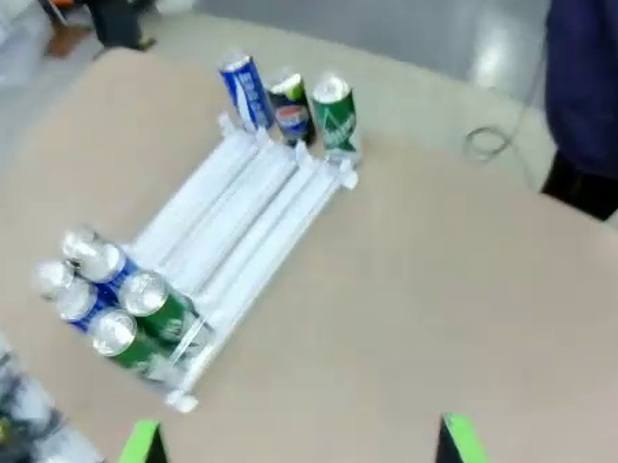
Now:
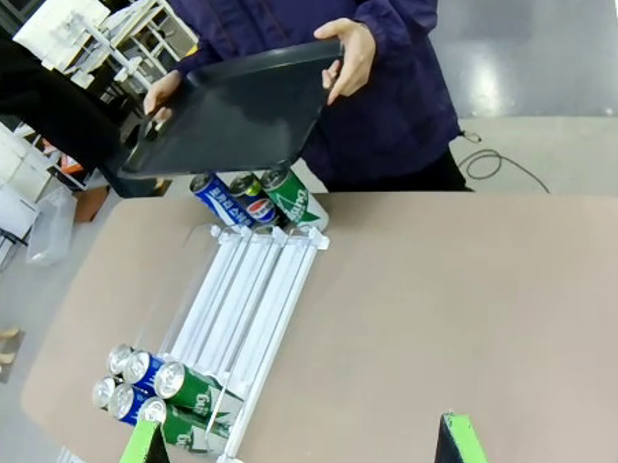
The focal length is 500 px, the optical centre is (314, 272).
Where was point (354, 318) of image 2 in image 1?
[366, 279]
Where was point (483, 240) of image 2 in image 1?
[529, 246]
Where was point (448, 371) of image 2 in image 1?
[458, 376]
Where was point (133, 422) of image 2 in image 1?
[83, 329]
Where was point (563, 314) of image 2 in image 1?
[589, 358]
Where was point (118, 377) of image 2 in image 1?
[72, 264]
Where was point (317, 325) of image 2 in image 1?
[320, 271]
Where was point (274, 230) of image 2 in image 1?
[298, 146]
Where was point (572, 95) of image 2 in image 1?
hidden
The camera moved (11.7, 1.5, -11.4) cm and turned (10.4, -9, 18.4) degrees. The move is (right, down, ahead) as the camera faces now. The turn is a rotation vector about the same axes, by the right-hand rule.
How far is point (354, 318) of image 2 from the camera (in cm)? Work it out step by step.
Match in image 1: (366, 279)
Lens distortion: small
Without the rotation = (366, 279) rotated by (-10.4, 9, -18.4) degrees = (462, 340)
Shift in x = 462 - 354 = 108 px
Pixels from centre = 462 - 314 = 148 px
Depth = (focal length · move right - pixels from centre · move ahead) / shift = (500 · 11.7 - 148 · (-11.4)) / 108 = (5850 - (-1687.2)) / 108 = 7537.2 / 108 = 69.8 cm
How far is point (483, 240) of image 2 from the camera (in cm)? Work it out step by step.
Match in image 1: (529, 246)
Lens distortion: too large to triangulate
Estimated depth ≈ 65.3 cm
